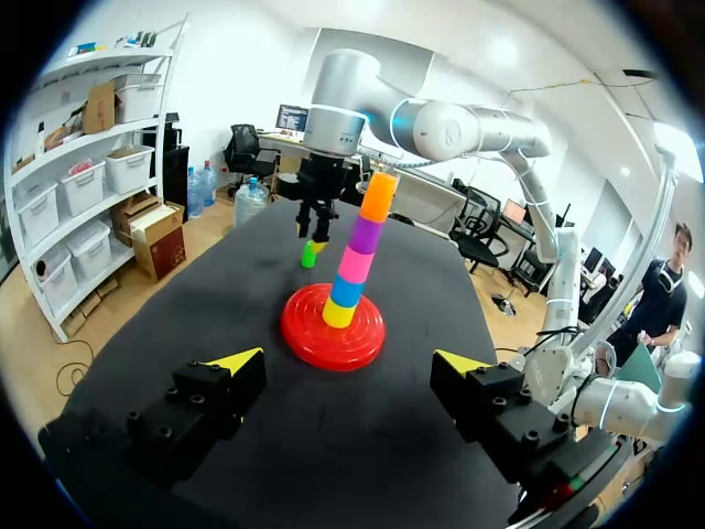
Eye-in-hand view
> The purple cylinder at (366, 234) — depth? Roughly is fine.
I'd say 27 cm.
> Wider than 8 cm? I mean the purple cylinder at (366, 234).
No.
